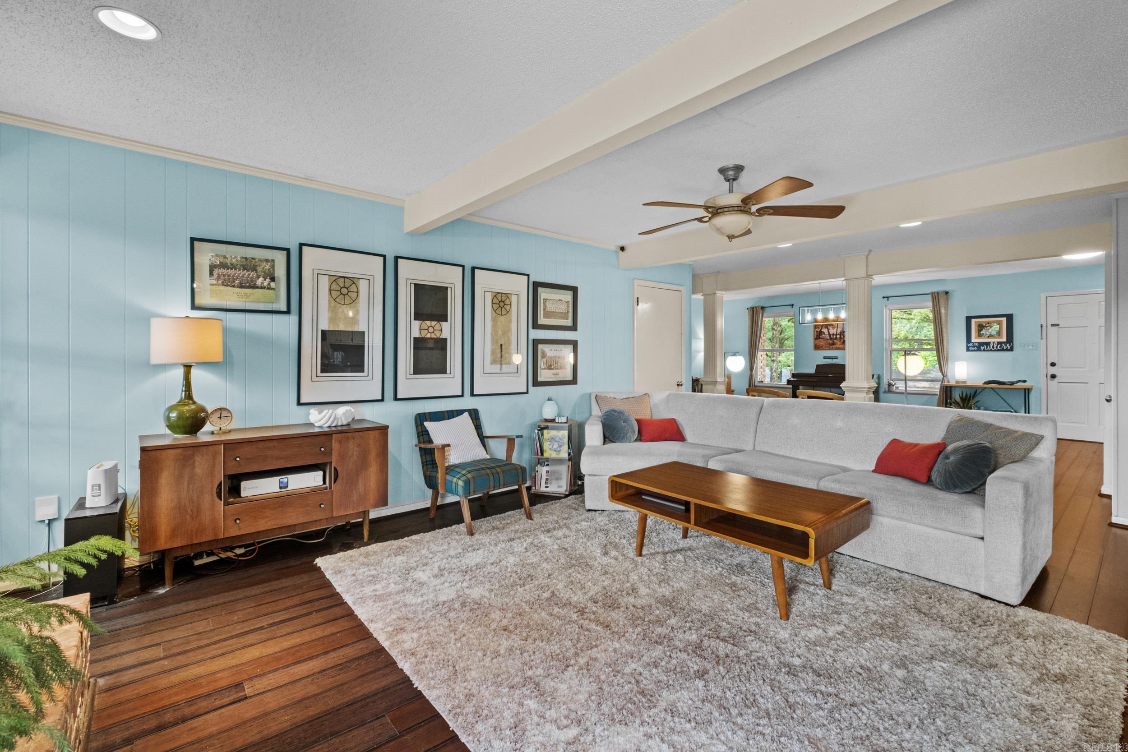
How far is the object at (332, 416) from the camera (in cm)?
309.0
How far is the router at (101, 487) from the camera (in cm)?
241.0
